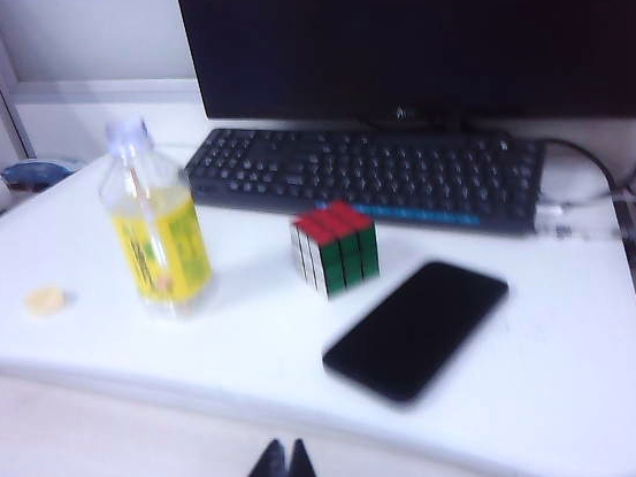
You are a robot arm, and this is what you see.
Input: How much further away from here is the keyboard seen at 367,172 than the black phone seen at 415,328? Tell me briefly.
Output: About 20.4cm further away.
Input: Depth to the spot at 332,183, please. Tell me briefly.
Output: Somewhere near 60.7cm.
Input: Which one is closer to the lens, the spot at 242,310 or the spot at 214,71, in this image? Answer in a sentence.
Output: That's the spot at 242,310.
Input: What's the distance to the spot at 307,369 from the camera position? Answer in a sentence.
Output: Its depth is about 39.5cm.
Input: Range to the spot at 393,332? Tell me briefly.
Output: 40.0cm from the camera.
